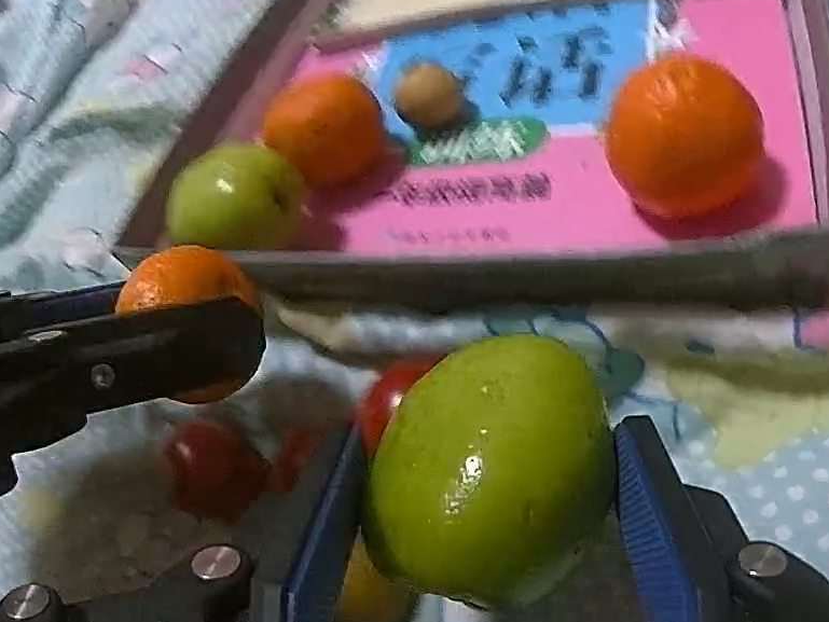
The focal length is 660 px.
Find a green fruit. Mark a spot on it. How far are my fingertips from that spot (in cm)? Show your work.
Where the fingertips would meet: pixel (498, 445), depth ≈ 12.9 cm
Green fruit: pixel (489, 484), depth ≈ 9.7 cm
Forward = object depth − fingertip depth = 9.7 − 12.9 = -3.2 cm
Right of the fingertips ≈ -0.2 cm
Down from the fingertips ≈ -0.3 cm
Straight-line distance = √(forward² + right² + down²) = √((-3.2)² + (-0.2)² + (-0.3)²) = 3.2 cm
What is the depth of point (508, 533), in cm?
9.5
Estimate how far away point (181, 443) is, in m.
0.165
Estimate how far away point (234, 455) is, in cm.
16.6
